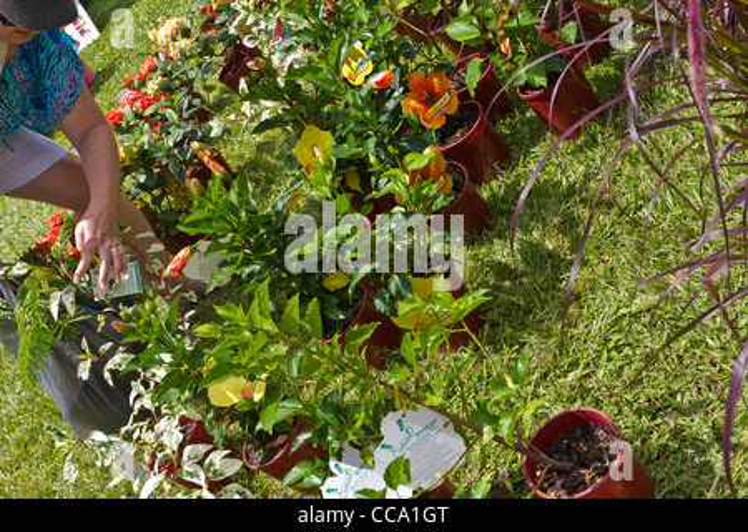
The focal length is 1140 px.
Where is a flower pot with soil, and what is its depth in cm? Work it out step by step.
Location: (587, 459)
Opposite edges: (531, 441), (652, 482)
Apparent span = √((652 - 531)² + (482 - 441)²) = 128 px
True span ≈ 18.8 cm
Distance from the camera = focal length × true span / apparent span = 1140 × 18.8 / 128 = 167.4 cm
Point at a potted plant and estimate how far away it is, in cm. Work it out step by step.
Location: (414, 354)
Opposite edges: (218, 334), (637, 471)
Apparent span = √((637 - 218)² + (471 - 334)²) = 441 px
True span ≈ 63.5 cm
Distance from the camera = focal length × true span / apparent span = 1140 × 63.5 / 441 = 164.1 cm
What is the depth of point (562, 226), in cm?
211.5
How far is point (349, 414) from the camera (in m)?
1.681
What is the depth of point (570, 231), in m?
2.092
